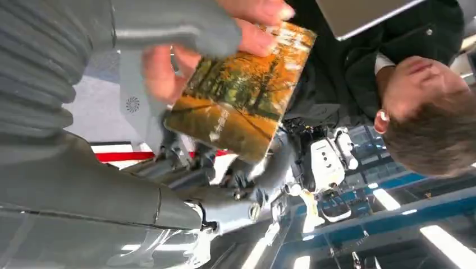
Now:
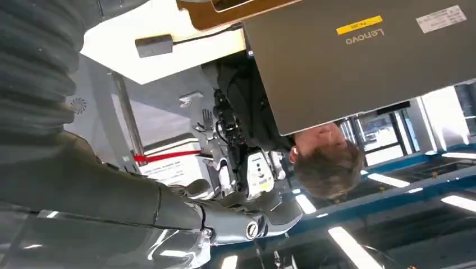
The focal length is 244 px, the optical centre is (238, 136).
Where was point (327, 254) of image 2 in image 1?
[423, 258]
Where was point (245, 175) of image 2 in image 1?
[309, 166]
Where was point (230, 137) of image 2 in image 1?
[289, 125]
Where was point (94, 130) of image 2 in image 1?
[148, 126]
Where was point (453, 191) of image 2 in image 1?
out of view
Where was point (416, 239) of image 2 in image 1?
out of view
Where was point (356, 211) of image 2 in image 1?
[457, 206]
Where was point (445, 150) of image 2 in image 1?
out of view
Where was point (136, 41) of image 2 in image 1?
out of view
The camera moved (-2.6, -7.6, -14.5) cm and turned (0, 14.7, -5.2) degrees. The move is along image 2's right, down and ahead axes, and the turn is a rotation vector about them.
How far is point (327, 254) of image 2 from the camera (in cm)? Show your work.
Match in image 1: (423, 258)
Lens distortion: small
Corrected for the turn = (423, 258) rotated by (0, -14.7, 5.2) degrees = (329, 253)
Disparity in x = 329 - 327 = 2 px, too small to triangulate
Depth by eye ~ 332.8 cm
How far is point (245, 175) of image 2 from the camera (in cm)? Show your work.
Match in image 1: (309, 166)
Lens distortion: small
Corrected for the turn = (309, 166) rotated by (0, -14.7, 5.2) degrees = (242, 168)
Disparity in y = 168 - 175 = -7 px, too small to triangulate
Depth by eye ~ 207.8 cm
